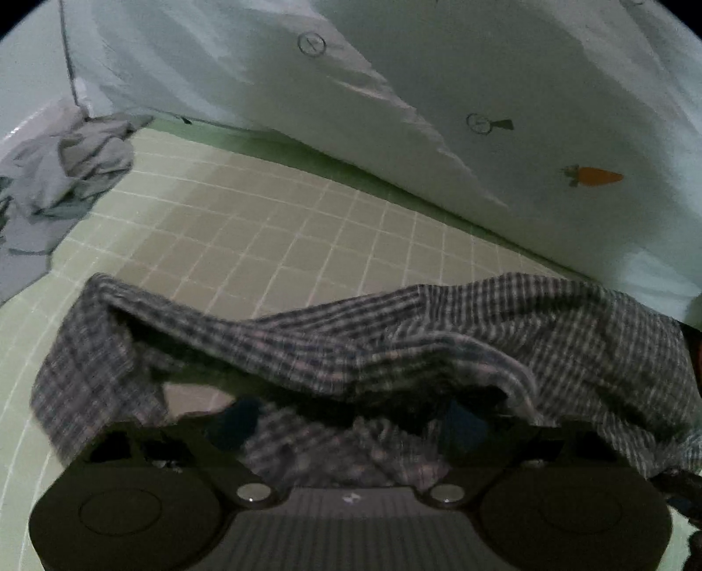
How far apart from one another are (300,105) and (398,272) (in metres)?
0.234

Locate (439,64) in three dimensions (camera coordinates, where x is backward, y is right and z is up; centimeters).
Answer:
(-23.3, 8.8, 24.2)

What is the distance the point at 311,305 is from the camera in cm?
27.1

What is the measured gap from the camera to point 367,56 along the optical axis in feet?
0.814

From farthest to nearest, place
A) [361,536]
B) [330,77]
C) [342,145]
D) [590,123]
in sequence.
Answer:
[342,145], [330,77], [590,123], [361,536]

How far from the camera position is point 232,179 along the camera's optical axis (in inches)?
13.77

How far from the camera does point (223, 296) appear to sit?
0.260m

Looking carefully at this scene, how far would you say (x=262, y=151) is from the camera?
1.291 ft

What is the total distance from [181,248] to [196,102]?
9.44 inches

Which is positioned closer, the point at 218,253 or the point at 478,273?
the point at 218,253

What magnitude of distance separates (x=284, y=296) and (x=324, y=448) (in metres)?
0.133

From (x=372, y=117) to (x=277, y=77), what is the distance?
123 millimetres

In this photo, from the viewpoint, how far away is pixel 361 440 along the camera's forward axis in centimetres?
19.5

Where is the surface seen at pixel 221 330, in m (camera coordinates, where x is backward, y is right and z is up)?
(-0.180, -0.074, -0.007)

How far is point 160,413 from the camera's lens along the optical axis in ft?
0.597

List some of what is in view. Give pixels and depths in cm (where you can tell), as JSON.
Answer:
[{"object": "white quilt", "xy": [483, 88], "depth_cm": 23.5}, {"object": "crumpled grey cloth", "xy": [66, 176]}, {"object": "orange carrot", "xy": [595, 177], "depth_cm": 25.0}]

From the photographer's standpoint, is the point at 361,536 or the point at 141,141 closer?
the point at 361,536

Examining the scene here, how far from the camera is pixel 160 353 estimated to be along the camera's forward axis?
202 mm
